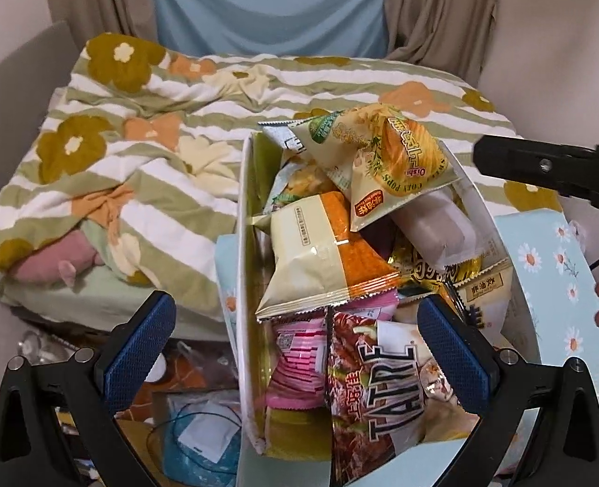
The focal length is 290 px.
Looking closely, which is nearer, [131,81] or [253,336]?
[253,336]

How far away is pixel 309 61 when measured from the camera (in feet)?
3.294

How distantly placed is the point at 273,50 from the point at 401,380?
1569mm

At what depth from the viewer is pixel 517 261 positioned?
37.3 cm

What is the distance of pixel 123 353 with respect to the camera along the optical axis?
0.233 feet

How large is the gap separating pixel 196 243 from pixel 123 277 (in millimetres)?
194

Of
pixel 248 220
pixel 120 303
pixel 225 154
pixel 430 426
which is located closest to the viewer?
pixel 430 426

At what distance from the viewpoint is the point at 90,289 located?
0.541 metres

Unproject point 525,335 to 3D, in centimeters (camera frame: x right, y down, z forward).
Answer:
(21.0, 9.4, 19.9)

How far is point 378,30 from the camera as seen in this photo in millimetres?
1180

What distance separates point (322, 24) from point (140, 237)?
1346mm

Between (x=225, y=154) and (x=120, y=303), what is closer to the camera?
(x=120, y=303)

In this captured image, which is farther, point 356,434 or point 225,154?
point 225,154

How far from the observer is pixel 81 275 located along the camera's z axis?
21.10 inches

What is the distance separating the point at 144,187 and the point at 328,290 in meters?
0.569

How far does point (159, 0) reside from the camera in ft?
2.877

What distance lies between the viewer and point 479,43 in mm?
1003

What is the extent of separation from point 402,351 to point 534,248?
0.433 m

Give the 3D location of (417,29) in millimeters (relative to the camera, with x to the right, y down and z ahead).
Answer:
(546, -954, 954)

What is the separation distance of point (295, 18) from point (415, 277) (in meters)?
1.442

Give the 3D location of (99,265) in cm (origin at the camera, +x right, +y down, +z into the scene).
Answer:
(-46.6, 6.5, 55.4)

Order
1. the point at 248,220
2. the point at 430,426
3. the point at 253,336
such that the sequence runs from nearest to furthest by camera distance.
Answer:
the point at 430,426 < the point at 253,336 < the point at 248,220

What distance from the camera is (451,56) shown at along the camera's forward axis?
1126 mm
